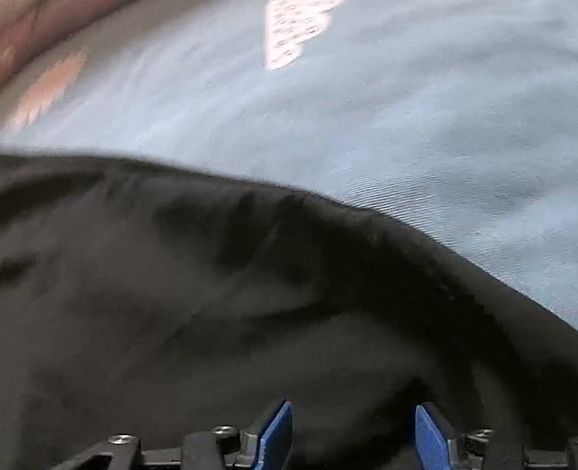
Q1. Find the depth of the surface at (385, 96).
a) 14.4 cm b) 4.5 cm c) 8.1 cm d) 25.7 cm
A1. d) 25.7 cm

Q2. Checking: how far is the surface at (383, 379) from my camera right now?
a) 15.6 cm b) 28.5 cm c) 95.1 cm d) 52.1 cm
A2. a) 15.6 cm

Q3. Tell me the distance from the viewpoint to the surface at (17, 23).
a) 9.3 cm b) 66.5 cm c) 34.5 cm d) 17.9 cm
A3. b) 66.5 cm

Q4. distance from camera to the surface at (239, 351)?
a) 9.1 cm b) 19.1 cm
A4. b) 19.1 cm

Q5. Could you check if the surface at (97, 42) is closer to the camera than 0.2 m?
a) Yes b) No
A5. b) No

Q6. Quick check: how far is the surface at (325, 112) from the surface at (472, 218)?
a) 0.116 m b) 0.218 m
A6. a) 0.116 m

